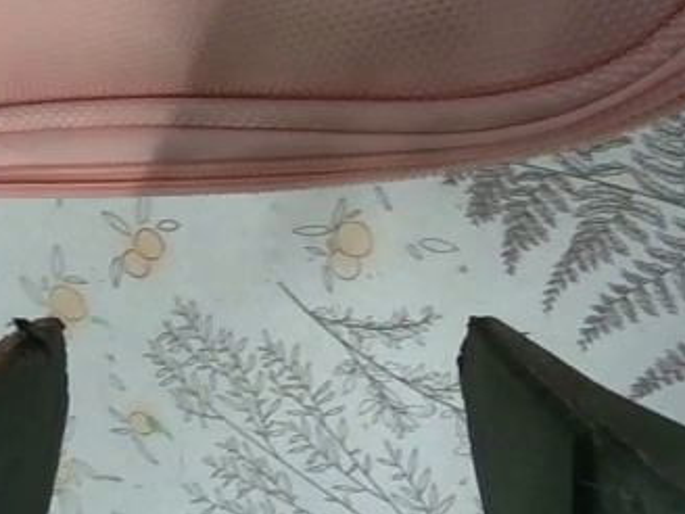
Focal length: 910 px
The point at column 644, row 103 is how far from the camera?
4.7in

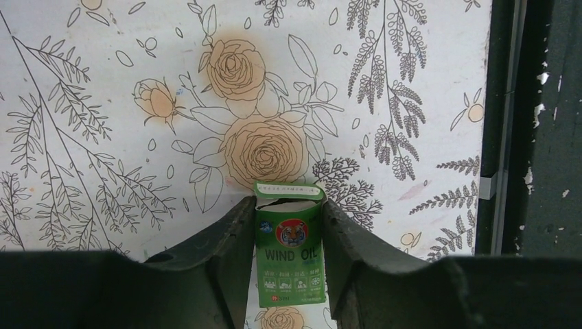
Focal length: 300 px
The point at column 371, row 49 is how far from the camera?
5.1in

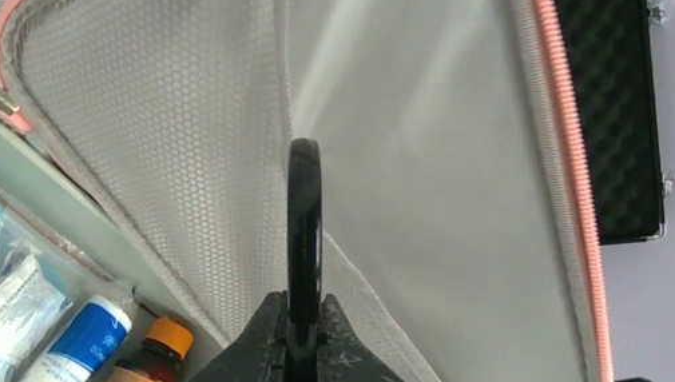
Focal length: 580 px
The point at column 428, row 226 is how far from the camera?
8.1in

